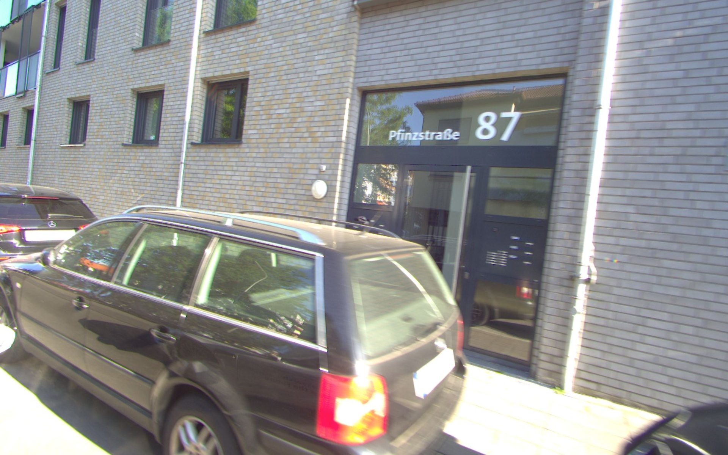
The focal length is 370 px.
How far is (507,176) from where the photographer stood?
241 inches

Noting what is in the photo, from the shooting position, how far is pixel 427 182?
340 inches

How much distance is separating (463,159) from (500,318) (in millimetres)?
2818

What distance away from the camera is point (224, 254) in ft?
7.14

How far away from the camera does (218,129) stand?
776cm

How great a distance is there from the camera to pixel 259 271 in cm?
327

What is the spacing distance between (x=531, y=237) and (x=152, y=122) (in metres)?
9.07

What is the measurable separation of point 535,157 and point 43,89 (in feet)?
45.7

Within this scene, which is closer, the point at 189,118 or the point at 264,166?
the point at 264,166

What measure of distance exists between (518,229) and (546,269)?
0.54 m

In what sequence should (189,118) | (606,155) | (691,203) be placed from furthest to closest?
(189,118)
(606,155)
(691,203)

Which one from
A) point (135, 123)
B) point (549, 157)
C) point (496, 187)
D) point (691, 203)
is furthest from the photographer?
point (135, 123)

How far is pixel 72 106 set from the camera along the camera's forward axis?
34.4 feet

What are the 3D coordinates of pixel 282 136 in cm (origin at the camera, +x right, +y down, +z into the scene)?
(-137, -160, 618)

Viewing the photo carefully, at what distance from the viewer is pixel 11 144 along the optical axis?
41.9ft

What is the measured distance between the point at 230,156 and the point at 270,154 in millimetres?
1017

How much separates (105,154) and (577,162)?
33.1 ft

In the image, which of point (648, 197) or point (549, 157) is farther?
point (549, 157)

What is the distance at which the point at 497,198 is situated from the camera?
629 centimetres

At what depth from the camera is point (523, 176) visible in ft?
19.6

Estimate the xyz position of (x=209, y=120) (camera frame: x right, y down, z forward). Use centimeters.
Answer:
(-316, -227, 755)

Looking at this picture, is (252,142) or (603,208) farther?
(252,142)

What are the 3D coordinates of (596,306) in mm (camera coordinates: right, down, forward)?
(2384, 686, 3857)
